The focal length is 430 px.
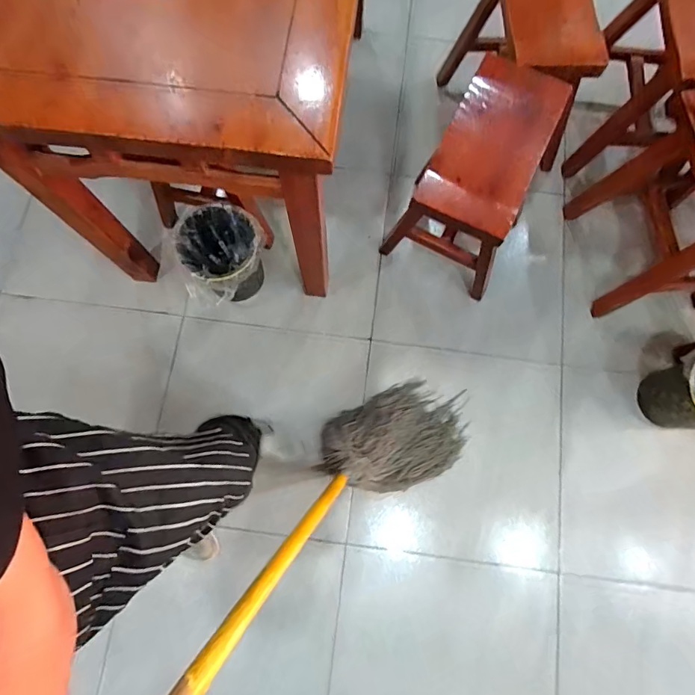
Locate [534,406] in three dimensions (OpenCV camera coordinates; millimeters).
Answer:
(568, 178, 1304)

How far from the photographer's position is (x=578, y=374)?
4.529 feet

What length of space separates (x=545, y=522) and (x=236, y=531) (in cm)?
87.8

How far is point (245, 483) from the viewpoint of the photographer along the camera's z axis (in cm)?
76.3

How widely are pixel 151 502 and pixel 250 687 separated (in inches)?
35.78

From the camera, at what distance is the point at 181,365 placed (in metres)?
1.361

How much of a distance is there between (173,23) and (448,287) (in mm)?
991

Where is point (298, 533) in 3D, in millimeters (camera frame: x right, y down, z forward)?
(-100, 380, 881)

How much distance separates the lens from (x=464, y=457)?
129.7 centimetres

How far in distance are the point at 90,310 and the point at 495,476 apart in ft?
4.464

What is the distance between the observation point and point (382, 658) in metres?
1.265

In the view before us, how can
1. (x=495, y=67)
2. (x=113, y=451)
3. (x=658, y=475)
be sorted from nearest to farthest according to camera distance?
(x=113, y=451)
(x=495, y=67)
(x=658, y=475)

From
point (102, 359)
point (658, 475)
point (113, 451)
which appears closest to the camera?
point (113, 451)

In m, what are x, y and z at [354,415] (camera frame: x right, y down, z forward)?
(0.021, 0.202, 1.267)

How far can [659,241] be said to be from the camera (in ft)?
4.651

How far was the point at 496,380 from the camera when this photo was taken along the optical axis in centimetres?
133.3

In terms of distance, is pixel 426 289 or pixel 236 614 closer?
pixel 236 614

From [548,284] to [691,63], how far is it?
2.145ft

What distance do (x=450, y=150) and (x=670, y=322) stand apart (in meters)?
0.927

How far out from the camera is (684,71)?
112.7 cm

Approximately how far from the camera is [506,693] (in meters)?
1.129

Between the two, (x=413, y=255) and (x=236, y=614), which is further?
(x=413, y=255)

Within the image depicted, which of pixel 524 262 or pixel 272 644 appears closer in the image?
pixel 272 644
